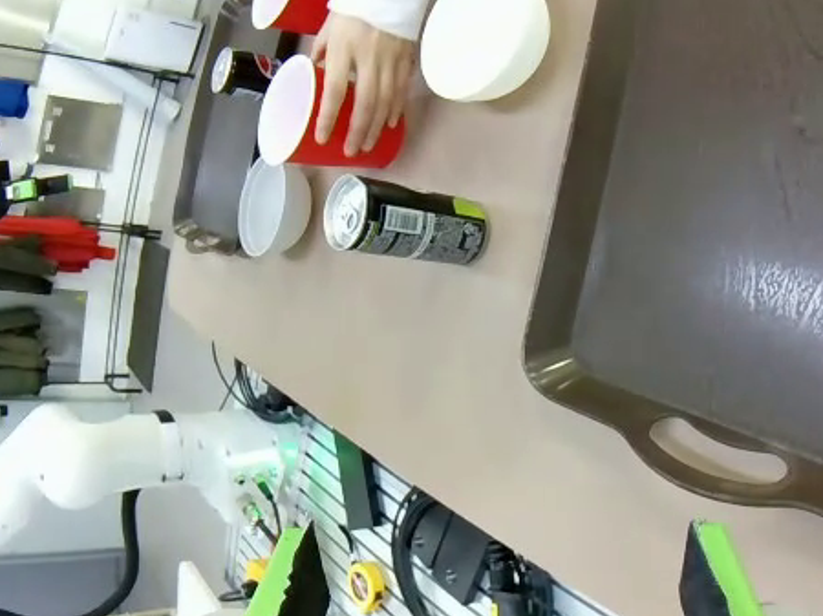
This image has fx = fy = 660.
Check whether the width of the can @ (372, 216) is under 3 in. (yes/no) Yes.
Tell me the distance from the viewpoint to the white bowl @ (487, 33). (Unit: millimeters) Approx. 437 mm.
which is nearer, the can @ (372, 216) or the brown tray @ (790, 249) The brown tray.
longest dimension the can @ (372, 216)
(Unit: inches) Approx. 4.8 in.
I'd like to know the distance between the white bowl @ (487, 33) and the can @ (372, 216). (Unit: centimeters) Approx. 15.8 cm.
